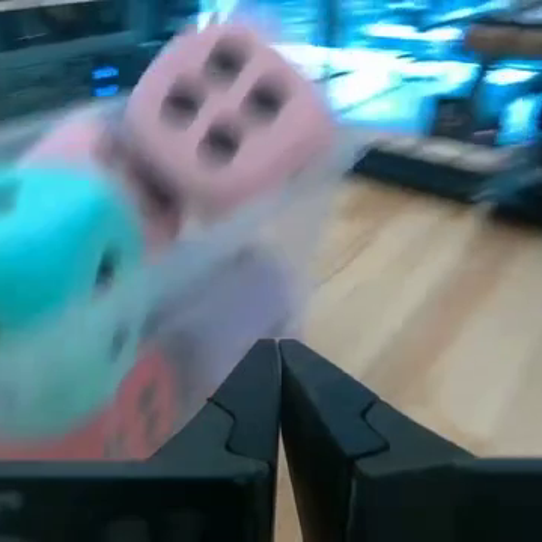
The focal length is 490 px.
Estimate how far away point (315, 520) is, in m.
0.08
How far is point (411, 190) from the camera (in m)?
0.57
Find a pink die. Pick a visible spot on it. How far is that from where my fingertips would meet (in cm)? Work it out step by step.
Where the fingertips would meet: at (281, 360), depth: about 11.0 cm
Pink die: at (228, 122), depth: about 20.2 cm
Forward = object depth - fingertip depth = 20.2 - 11.0 = 9.2 cm
Right of the fingertips: about -1.4 cm
Down from the fingertips: about -8.3 cm
Total distance = sqrt(forward^2 + right^2 + down^2) = sqrt(9.2^2 + (-1.4)^2 + (-8.3)^2) = 12.5 cm
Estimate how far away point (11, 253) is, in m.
0.14
